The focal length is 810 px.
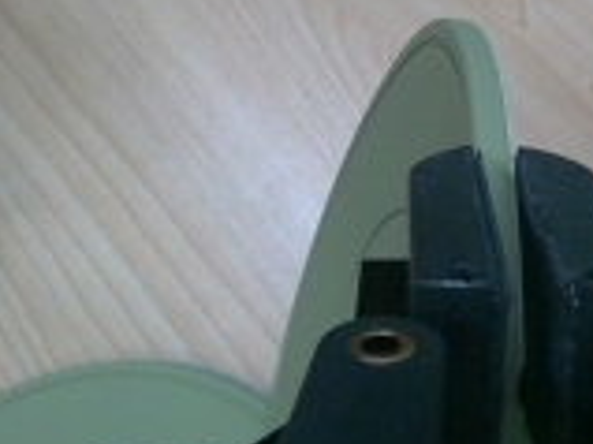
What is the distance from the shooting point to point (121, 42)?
13.24 inches

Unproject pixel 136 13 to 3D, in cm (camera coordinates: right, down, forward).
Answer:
(-6.5, -8.6, 34.2)

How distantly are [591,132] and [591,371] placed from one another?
0.227 m

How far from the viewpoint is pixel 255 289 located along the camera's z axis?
27.8cm

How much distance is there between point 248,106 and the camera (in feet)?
1.025

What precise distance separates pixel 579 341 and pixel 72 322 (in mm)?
234

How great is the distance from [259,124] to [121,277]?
0.240 feet

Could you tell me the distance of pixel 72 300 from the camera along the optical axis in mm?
288

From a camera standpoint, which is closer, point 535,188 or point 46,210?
point 535,188

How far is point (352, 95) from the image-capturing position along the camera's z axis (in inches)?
12.08

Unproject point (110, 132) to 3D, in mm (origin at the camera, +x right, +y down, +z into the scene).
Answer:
(-68, -34, 317)

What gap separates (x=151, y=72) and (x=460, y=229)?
0.259m

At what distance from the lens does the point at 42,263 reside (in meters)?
0.297

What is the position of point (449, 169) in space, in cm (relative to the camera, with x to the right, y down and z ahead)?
(2.0, -0.7, 10.2)

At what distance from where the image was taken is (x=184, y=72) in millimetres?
324

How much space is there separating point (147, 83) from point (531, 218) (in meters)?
0.256

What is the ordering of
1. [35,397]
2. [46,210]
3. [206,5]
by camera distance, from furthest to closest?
1. [206,5]
2. [46,210]
3. [35,397]

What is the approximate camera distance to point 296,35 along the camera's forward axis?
32.4 centimetres

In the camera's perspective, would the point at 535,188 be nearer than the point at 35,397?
Yes

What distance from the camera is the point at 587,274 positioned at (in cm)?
7.5

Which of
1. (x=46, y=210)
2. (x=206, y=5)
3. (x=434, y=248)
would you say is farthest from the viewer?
(x=206, y=5)

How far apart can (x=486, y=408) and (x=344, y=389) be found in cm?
1.8
